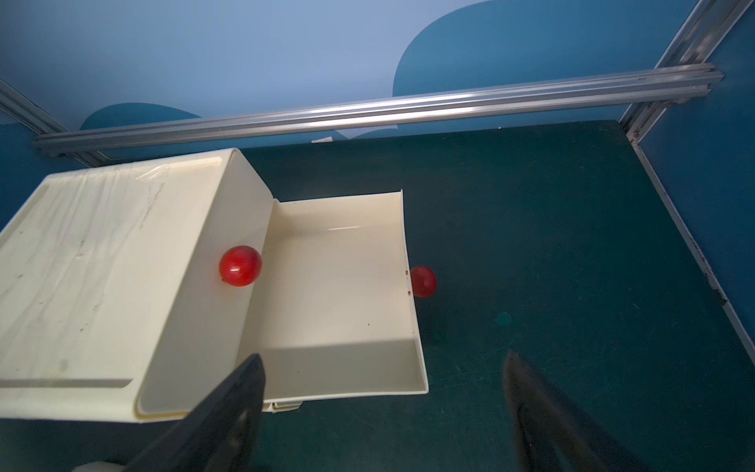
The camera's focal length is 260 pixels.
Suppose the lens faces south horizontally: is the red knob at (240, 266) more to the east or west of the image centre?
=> east
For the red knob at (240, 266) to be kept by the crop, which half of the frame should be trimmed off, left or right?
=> right
